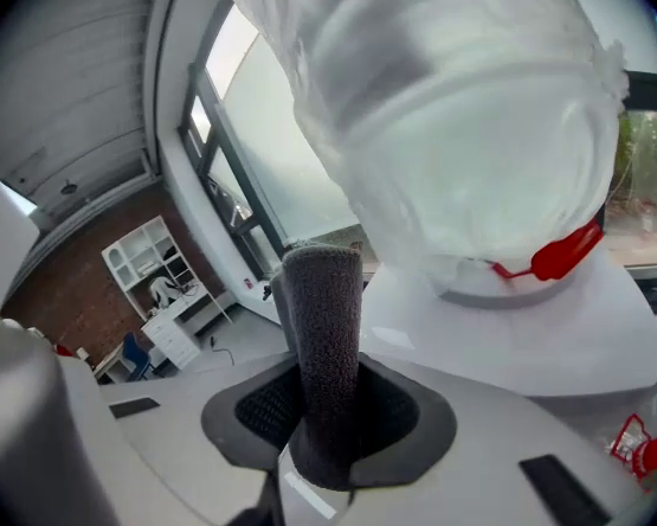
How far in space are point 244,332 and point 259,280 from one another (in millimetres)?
684

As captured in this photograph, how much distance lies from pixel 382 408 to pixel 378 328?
0.101 m

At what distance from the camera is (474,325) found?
112 mm

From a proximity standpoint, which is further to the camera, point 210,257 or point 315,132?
point 210,257

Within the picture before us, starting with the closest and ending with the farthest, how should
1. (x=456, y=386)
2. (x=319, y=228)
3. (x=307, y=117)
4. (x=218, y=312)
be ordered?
1. (x=456, y=386)
2. (x=307, y=117)
3. (x=319, y=228)
4. (x=218, y=312)

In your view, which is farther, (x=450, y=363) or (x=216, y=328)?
(x=216, y=328)

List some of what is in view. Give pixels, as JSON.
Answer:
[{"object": "dispenser", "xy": [541, 337]}]

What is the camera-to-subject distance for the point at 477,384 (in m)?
0.079

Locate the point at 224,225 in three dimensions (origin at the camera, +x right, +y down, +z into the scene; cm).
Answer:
(-124.7, -45.1, 194.9)

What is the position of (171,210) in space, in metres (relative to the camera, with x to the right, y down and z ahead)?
(-2.423, -0.824, 2.178)

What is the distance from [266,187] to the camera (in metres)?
1.240

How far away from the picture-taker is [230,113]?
3.292 feet

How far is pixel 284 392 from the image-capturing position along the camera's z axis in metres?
0.073

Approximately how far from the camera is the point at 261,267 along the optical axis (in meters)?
2.193

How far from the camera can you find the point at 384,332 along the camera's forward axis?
0.517 feet

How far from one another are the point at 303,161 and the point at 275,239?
2.244ft

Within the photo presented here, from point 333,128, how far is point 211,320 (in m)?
3.351

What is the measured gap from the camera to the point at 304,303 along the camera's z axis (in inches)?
2.88
